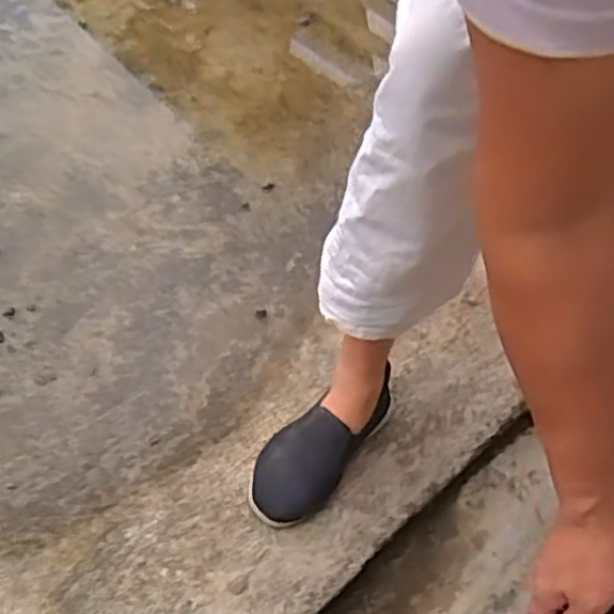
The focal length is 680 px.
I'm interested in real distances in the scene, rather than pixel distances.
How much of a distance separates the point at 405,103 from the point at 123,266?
58.2 centimetres

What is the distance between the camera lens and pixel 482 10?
27.4 cm

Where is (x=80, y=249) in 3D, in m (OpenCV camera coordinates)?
(-0.332, -0.077, 0.999)

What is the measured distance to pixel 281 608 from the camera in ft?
2.314

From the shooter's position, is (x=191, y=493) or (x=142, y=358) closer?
(x=191, y=493)

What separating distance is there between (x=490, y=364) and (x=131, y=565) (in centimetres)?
55.0

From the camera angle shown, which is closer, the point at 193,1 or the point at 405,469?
the point at 405,469

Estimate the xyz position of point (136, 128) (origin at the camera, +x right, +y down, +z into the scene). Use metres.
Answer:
(-0.289, -0.276, 1.189)

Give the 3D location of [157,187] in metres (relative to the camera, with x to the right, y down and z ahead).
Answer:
(-0.239, -0.173, 1.108)

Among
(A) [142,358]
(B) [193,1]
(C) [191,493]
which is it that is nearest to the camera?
(C) [191,493]

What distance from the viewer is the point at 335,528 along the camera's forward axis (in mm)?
782

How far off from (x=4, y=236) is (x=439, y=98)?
714mm

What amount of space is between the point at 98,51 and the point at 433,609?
1072 millimetres

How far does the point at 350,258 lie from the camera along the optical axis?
639 millimetres

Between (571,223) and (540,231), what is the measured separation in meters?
0.013

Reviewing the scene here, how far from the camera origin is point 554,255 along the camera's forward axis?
0.366 meters

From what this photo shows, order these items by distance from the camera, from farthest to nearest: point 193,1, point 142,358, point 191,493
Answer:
1. point 193,1
2. point 142,358
3. point 191,493

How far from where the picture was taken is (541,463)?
3.079 feet

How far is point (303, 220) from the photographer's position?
1.092 meters

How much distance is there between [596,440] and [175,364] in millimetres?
575

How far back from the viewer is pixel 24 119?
1150 mm

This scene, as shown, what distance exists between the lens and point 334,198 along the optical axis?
1135mm
